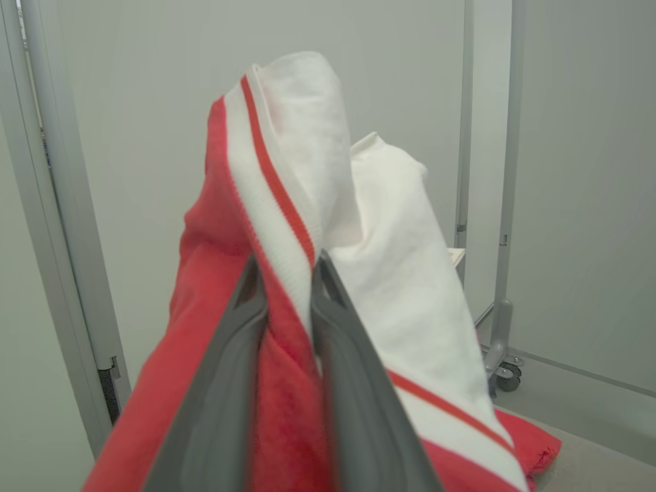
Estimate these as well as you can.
(1) What distance is pixel (61, 311) from the camera at?
Solution: 14.2 inches from the camera.
(2) So how far away from us is pixel (101, 194) in this picture?
Solution: Pixel (101, 194) sits about 14.5 inches away.
(3) How far back from the lens is pixel (46, 428)?
Solution: Roughly 14.3 inches from the viewpoint.
